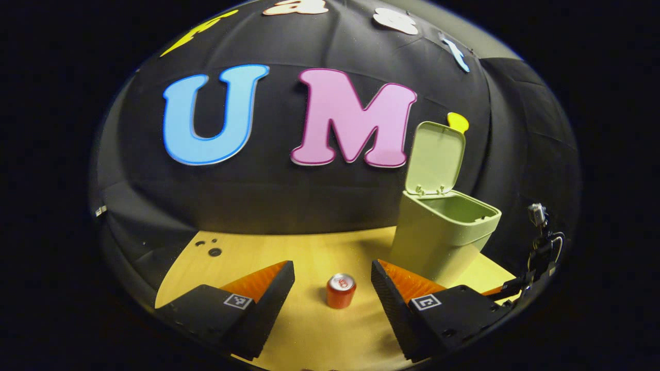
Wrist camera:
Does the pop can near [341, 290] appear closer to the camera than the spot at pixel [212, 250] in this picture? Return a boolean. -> True
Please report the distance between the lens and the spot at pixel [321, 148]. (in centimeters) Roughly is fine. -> Maybe 43 centimeters.
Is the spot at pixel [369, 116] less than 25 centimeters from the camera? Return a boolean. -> False
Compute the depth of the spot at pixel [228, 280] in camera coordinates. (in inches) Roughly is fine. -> Estimated at 13 inches.
